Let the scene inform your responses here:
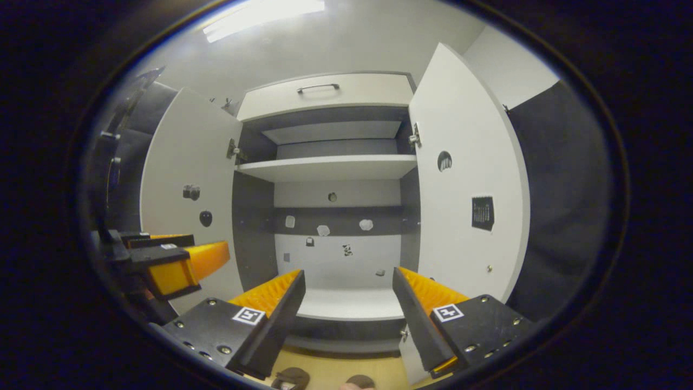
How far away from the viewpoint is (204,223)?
0.276 metres

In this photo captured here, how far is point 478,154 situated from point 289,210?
0.622 meters

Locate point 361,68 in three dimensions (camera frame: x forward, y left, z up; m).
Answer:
(1.006, -0.113, 1.184)

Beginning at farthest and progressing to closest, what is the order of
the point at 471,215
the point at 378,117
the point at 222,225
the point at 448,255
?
1. the point at 378,117
2. the point at 222,225
3. the point at 448,255
4. the point at 471,215

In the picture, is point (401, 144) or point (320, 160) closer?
point (320, 160)

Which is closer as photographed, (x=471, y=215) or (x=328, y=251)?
(x=471, y=215)

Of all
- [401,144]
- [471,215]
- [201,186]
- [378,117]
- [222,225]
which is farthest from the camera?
[401,144]

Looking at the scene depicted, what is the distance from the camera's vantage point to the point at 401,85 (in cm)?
36.6

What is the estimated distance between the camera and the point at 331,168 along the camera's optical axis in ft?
1.494

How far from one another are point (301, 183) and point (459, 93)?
1.965 feet

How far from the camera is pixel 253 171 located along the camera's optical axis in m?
0.444

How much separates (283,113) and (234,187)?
0.262 m

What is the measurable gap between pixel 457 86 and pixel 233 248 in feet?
1.911

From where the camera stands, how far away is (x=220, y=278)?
0.286 meters

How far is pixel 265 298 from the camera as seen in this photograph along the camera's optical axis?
8.9cm

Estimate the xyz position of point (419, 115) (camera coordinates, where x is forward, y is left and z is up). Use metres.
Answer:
(0.304, -0.150, 0.200)

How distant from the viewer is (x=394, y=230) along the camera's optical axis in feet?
1.973

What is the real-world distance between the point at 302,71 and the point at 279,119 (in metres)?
1.055

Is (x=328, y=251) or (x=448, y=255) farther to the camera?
(x=328, y=251)

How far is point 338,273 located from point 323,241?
0.153 m

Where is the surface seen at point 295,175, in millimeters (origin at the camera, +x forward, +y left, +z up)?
(527, 164, 87)

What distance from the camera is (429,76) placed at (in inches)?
8.24

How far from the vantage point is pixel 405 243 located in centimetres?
52.1
